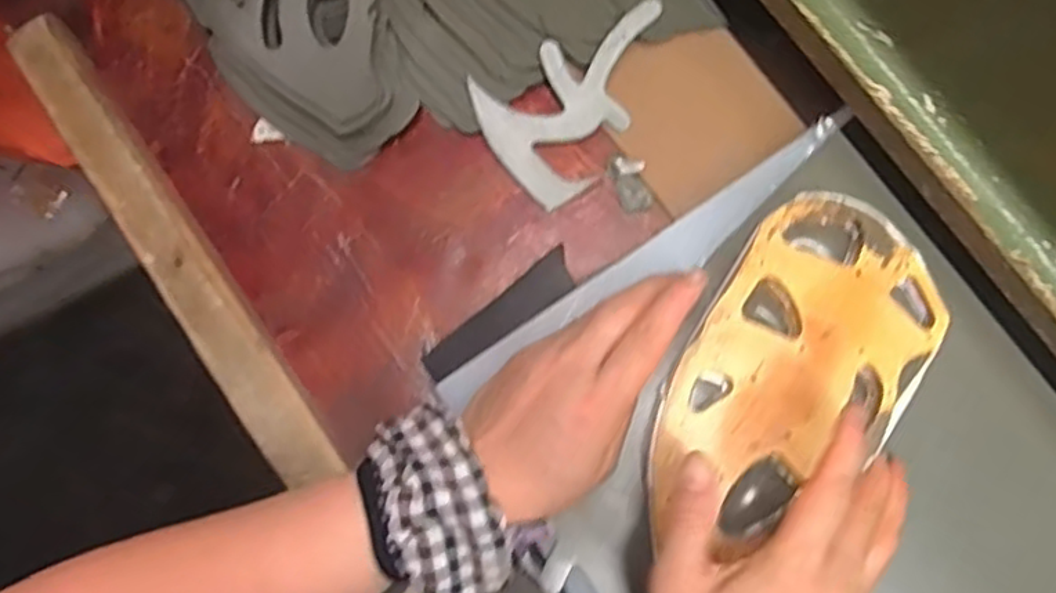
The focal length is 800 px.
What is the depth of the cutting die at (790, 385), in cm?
39.5
